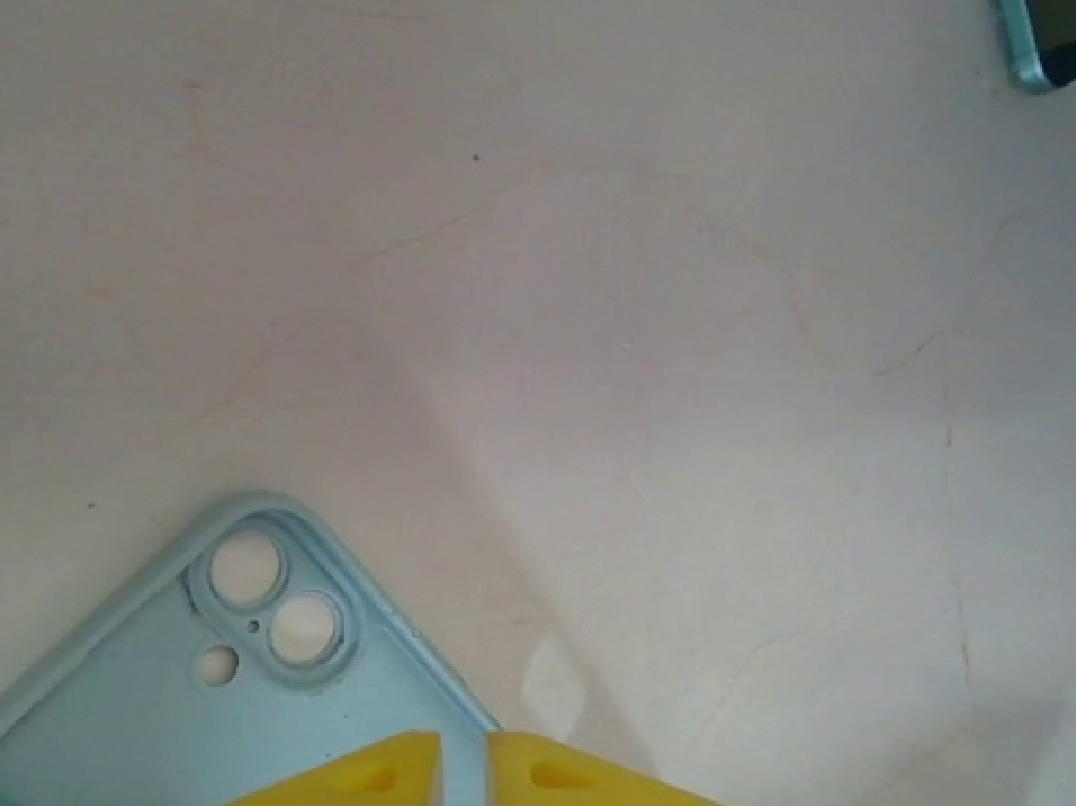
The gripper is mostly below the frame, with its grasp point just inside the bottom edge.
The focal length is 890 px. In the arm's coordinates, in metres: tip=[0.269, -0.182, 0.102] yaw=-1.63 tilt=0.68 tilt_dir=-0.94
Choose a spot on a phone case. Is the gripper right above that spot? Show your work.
Phone case: pixel (120, 739)
Going straight down, the gripper lands at: (224, 623)
Error right in the image ≈ -0.020 m
Error up in the image ≈ -0.019 m
Image right, in the arm's axes = (cos(yaw), sin(yaw)) = (cos(-1.63), sin(-1.63)) = (-0.059, -0.998)
Image up, in the arm's axes = (-sin(yaw), cos(yaw)) = (0.998, -0.059)
Move = error right * image right + error up * image up = -0.020 * (-0.059, -0.998) + (-0.019) * (0.998, -0.059) = (-0.018, 0.021) m
Target = tip + move = (0.269, -0.182) + (-0.018, 0.021) = (0.251, -0.161) m
Distance to move = sqrt((-0.018)^2 + 0.021^2) = 0.028 m
Lined up (within 0.02 m)? 0.028 >= 0.02, so no
